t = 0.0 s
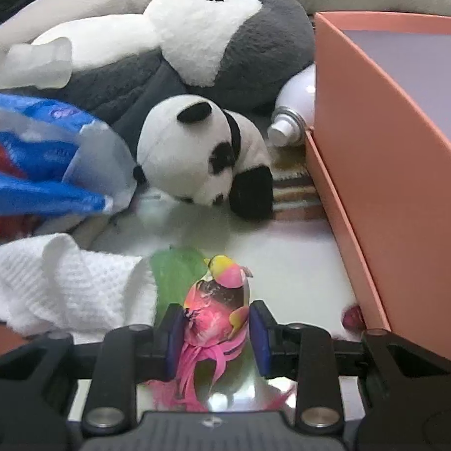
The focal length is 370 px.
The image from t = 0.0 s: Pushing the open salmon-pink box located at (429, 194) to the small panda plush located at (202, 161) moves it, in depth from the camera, farther
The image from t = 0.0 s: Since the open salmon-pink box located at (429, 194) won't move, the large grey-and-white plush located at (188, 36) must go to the right in the image to meet it.
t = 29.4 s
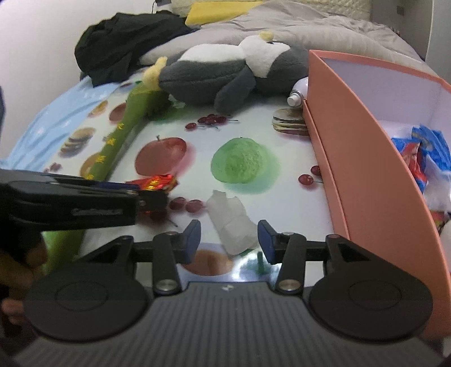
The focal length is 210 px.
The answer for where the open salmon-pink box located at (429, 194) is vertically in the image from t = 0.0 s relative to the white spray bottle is down.
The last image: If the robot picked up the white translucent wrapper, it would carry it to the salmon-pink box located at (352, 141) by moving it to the right in the frame.
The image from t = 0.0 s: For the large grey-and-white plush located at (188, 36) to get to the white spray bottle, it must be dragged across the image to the right.
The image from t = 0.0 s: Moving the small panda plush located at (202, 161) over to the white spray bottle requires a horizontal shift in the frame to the right.
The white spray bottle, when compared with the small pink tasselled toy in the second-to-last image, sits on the right.
